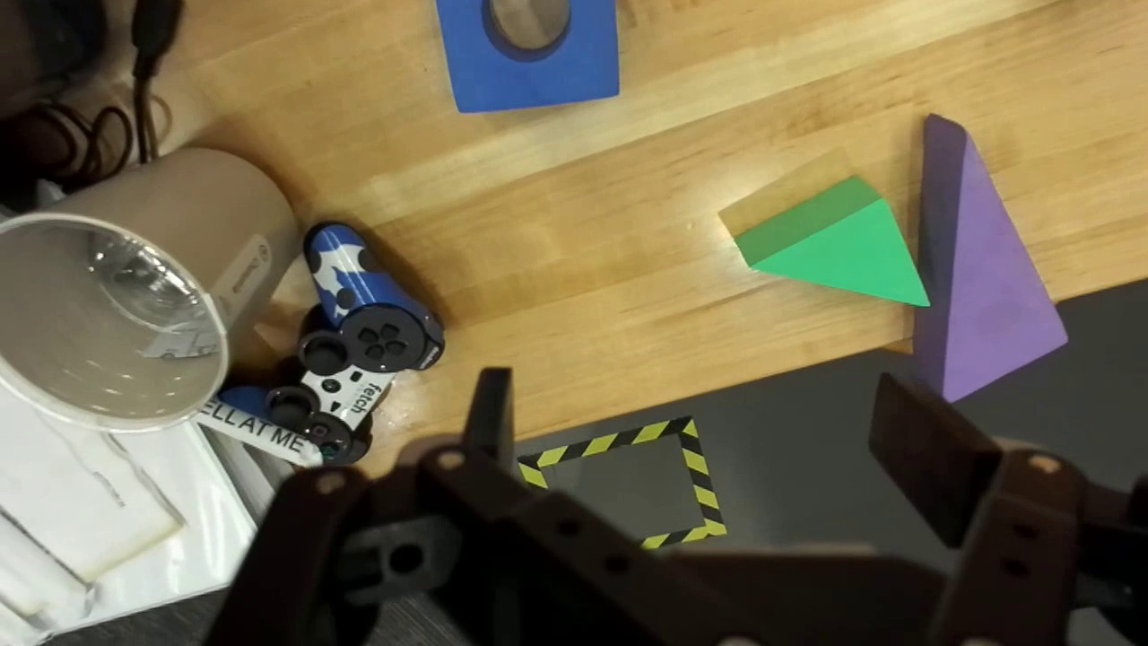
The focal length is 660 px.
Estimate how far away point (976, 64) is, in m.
0.325
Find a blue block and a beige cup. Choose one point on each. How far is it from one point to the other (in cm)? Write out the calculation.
Blue block: pixel (508, 77), depth: about 29.6 cm
Beige cup: pixel (141, 272), depth: about 32.0 cm
Difference in the image plane: about 20.0 cm
Depth difference = 32.0 - 29.6 = 2.4 cm
Total distance = sqrt(difference in the image plane^2 + depth difference^2) = sqrt(20.0^2 + 2.4^2) = 20.1 cm
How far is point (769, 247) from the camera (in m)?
0.344
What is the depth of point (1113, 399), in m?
1.681
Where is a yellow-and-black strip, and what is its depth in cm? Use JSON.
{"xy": [679, 427], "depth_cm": 172.0}
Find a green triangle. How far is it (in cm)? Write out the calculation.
Location: (830, 243)
Edges: (830, 285), (854, 177)
Size in the image = sqrt((854 - 830)^2 + (285 - 177)^2) = 111 px
True size: about 5.9 cm
Distance = focal length * true size / size in the image = 660 * 5.9 / 111 = 35.1 cm
